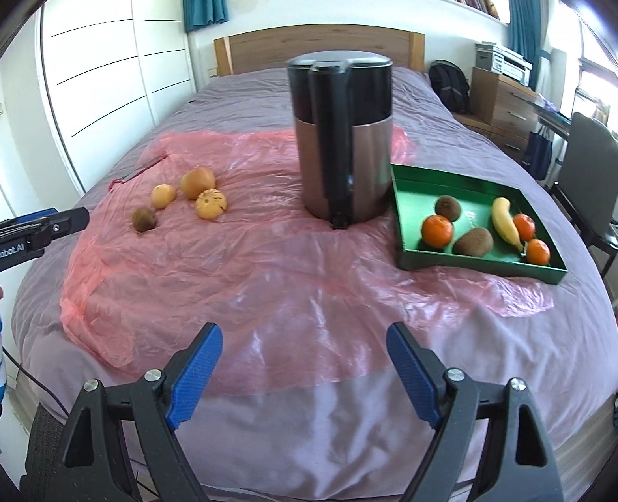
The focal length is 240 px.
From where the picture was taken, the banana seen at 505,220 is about 11 in away.
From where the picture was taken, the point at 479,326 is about 8 in away.
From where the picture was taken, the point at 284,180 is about 17 in away.
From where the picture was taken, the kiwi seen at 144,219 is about 14 in away.
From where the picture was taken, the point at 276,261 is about 11 in away.
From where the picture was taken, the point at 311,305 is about 10 in away.
